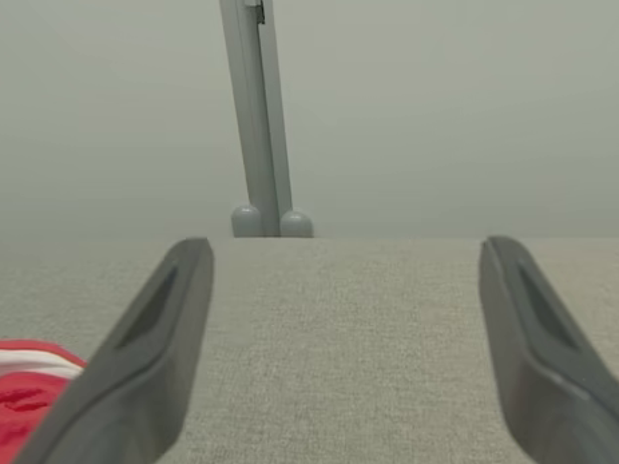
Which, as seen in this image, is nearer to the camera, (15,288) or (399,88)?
(15,288)

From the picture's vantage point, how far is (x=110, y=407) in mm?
79

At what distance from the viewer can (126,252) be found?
0.503 m

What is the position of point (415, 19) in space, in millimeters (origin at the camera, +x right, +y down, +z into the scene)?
(111, -223, 677)

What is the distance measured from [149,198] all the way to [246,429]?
0.586 metres

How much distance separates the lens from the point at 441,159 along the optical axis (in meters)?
0.748

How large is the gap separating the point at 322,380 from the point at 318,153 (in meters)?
0.465

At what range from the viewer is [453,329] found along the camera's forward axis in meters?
0.373

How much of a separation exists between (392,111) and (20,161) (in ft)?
1.579

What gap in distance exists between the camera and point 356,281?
0.432 metres

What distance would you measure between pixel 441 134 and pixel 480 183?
3.01 inches

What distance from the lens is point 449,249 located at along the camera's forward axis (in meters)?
0.471

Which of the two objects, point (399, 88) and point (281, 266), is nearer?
point (281, 266)

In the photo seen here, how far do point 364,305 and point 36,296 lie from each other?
21.7cm

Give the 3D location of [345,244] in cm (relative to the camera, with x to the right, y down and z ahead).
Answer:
(2.7, 0.9, 49.3)

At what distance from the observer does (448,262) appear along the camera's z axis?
1.474ft

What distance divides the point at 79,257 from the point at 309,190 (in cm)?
35.5

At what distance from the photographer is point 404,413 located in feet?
1.036

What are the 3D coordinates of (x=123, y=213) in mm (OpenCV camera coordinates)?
(-243, -25, 871)

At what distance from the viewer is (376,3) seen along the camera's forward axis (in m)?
0.676
